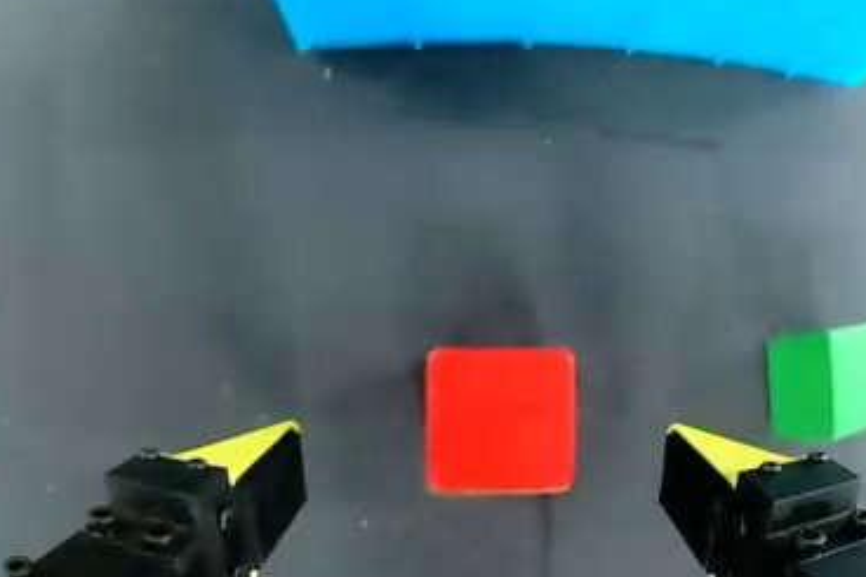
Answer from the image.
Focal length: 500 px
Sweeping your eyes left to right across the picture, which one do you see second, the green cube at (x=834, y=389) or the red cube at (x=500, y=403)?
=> the green cube
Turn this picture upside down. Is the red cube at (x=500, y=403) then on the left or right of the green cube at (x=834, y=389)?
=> right
